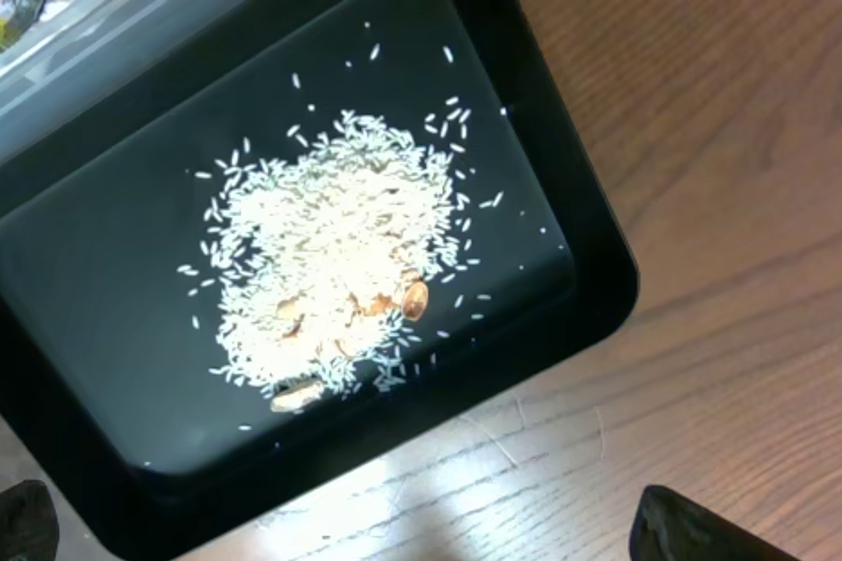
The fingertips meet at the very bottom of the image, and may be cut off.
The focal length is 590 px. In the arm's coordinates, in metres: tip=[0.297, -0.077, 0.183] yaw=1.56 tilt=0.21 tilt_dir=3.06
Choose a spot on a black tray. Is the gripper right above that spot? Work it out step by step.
Black tray: pixel (40, 261)
Going straight down, the gripper lands at: (332, 307)
Offset right in the picture ≈ -0.139 m
Offset up in the picture ≈ 0.021 m
Picture right, in the arm's axes = (cos(yaw), sin(yaw)) = (cos(1.56), sin(1.56)) = (0.011, 1.000)
Picture up, in the arm's axes = (-sin(yaw), cos(yaw)) = (-1.000, 0.011)
Move = offset right × picture right + offset up × picture up = -0.139 × (0.011, 1.000) + 0.021 × (-1.000, 0.011) = (-0.023, -0.139) m
Target = tip + move = (0.297, -0.077) + (-0.023, -0.139) = (0.274, -0.216) m
Length of the move = √((-0.023)² + (-0.139)²) = 0.141 m
Lined up (within 0.02 m)? 0.141 ≥ 0.02, so no
